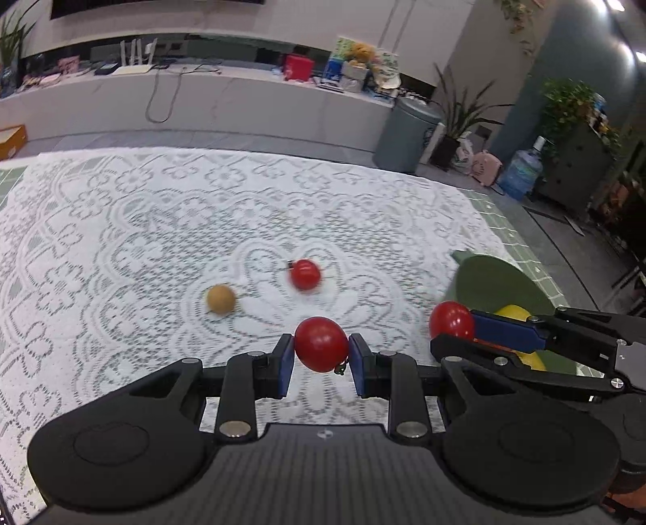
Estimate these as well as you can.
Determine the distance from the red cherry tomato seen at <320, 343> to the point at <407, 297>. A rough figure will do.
233 mm
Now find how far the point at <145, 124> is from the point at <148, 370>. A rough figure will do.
1488 mm
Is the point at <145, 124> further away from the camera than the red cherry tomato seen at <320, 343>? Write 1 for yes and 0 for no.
1
